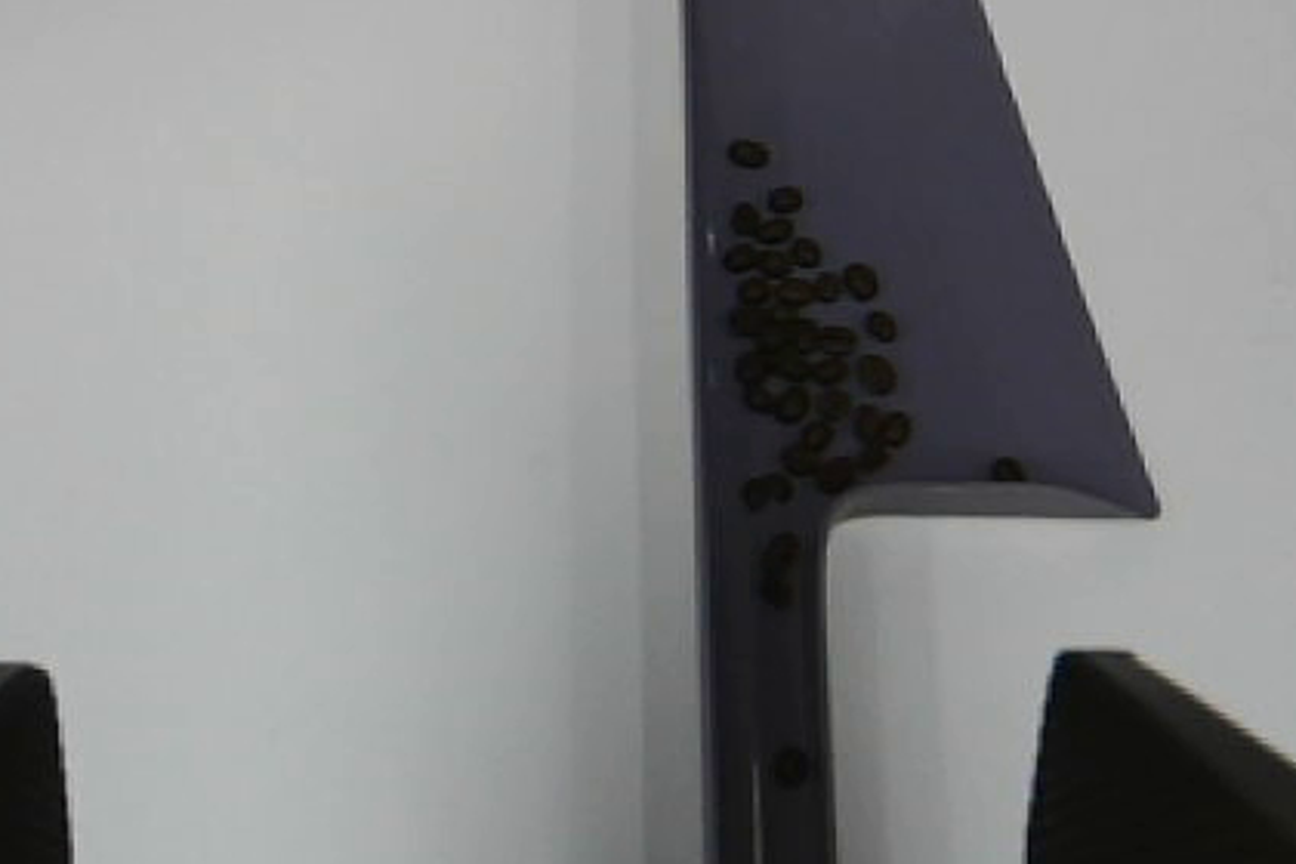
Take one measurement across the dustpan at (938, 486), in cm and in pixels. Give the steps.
Actual size ≈ 12.1 cm
Edge pixels: (696, 495), (1150, 480)
Size in the image = sqrt((1150 - 696)^2 + (495 - 480)^2) = 454 px
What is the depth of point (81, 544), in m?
0.401
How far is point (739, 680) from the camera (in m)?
0.384
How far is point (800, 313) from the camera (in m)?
0.428
